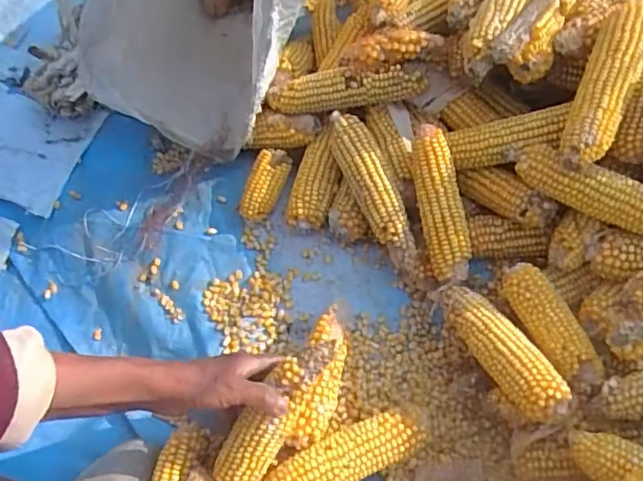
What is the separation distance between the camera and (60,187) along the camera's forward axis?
722 mm

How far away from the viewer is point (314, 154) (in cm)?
67.2

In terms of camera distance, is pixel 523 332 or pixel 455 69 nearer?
pixel 523 332

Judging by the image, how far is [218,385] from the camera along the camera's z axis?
0.50 meters

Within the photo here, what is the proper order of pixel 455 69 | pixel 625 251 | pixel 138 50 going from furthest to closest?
pixel 138 50, pixel 455 69, pixel 625 251

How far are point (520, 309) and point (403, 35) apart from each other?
0.995ft

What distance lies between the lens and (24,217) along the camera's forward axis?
2.372ft

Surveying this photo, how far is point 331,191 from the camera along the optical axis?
0.69 meters

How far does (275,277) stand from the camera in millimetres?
670

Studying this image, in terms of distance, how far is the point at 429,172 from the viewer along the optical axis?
585mm

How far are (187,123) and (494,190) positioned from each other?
0.36 m

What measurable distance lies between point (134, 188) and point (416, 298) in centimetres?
37.4

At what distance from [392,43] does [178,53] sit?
0.29m

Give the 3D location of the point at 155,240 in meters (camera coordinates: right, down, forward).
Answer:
(-0.192, 0.000, 0.689)

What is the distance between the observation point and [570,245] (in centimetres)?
55.9

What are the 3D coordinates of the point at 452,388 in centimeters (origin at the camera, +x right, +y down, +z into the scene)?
(13.2, 15.0, 59.8)

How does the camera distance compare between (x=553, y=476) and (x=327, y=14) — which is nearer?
(x=553, y=476)

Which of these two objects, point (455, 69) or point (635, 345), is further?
point (455, 69)

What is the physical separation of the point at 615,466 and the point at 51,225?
2.106ft

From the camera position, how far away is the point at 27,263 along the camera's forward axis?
718 mm

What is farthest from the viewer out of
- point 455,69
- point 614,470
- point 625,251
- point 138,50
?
point 138,50

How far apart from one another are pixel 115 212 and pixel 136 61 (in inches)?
7.25

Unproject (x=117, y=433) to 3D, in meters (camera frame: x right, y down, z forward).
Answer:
(-0.217, 0.205, 0.637)
